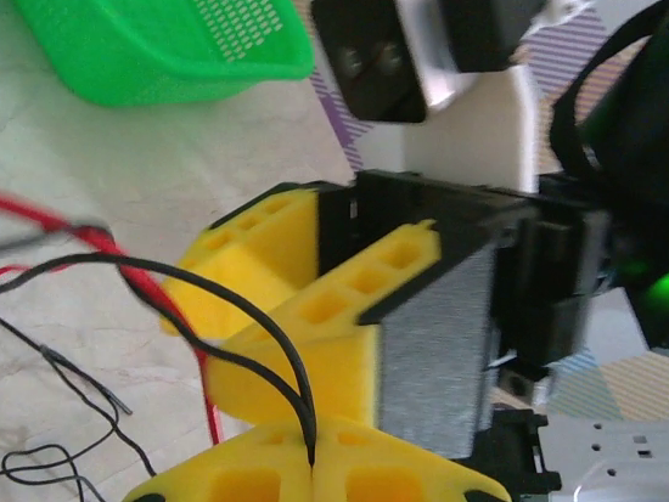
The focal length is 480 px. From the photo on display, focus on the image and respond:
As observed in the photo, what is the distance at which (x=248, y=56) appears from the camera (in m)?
0.491

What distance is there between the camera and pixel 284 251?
0.519 feet

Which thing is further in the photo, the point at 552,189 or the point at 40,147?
the point at 40,147

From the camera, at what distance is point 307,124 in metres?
0.629

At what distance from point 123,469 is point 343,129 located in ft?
2.006

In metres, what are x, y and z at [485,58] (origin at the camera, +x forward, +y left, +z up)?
(0.127, -0.039, 0.050)

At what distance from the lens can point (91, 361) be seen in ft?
0.900

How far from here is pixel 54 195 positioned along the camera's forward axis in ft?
0.980

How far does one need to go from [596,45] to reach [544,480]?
0.510 metres

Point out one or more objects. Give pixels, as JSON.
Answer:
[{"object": "thin black cable", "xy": [271, 326]}]

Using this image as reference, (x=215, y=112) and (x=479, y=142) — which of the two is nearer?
(x=479, y=142)

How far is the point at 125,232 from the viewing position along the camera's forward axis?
0.332 metres

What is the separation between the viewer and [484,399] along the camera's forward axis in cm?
12.9

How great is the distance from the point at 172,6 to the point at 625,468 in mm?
566

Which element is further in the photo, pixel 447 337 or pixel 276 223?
pixel 276 223

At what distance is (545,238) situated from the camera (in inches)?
5.08

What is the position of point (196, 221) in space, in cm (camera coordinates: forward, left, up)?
(39.2, 11.5, 2.4)

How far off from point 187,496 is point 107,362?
25.4 cm
